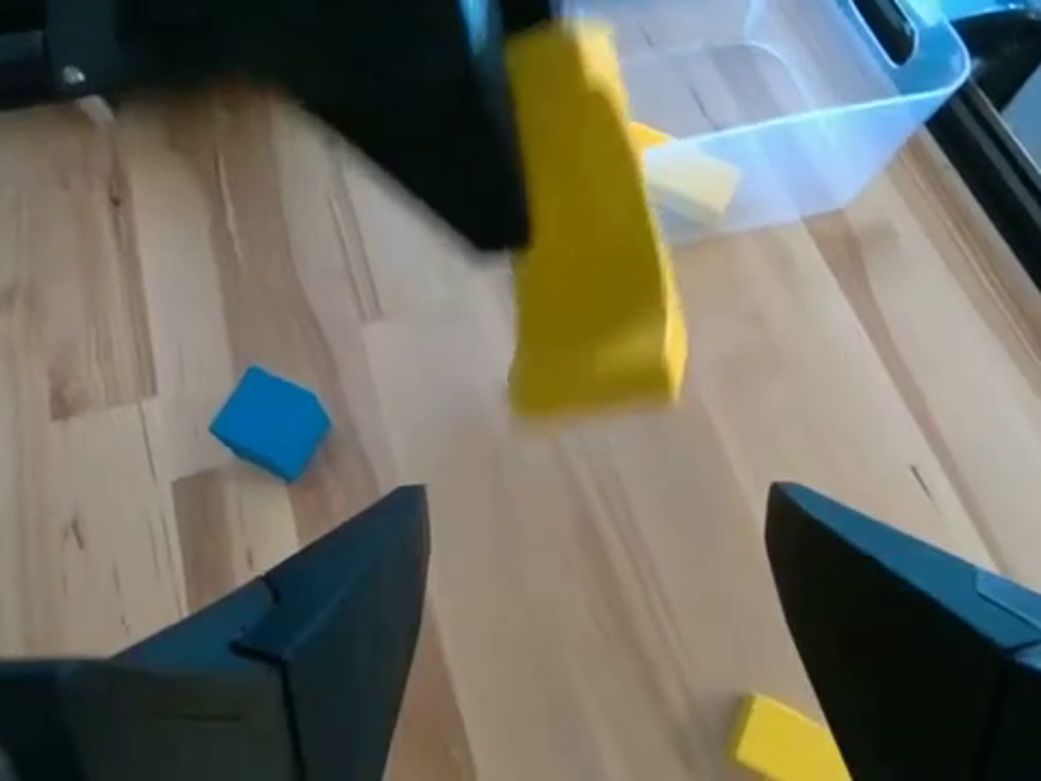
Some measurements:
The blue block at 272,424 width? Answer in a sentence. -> It measures about 3.8 cm.
